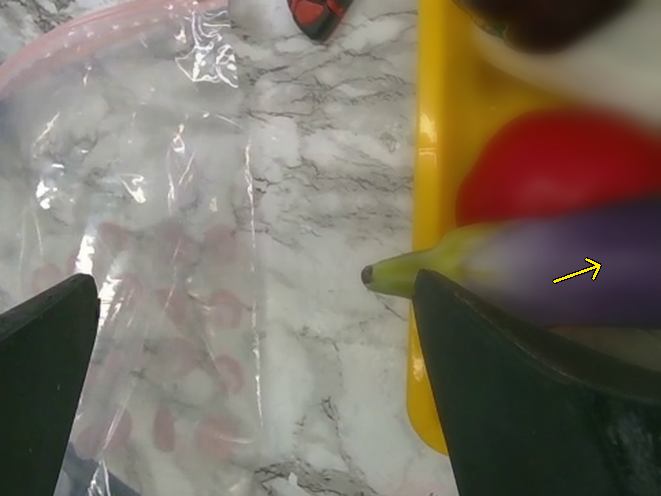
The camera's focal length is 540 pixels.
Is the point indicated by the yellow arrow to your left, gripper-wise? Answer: No
